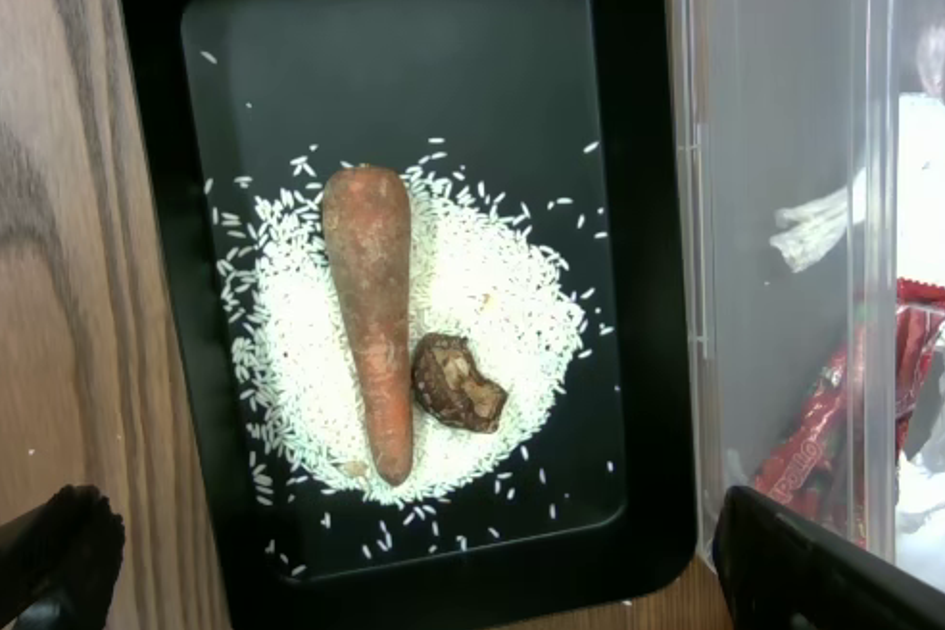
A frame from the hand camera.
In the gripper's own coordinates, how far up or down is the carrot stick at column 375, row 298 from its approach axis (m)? 0.029 metres down
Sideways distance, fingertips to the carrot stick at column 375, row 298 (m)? 0.015 metres to the left
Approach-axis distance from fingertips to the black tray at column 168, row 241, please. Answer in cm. about 14.6 centimetres
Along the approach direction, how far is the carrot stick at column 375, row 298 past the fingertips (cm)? about 13.6 centimetres
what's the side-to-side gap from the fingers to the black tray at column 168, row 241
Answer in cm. 9.2 centimetres to the left
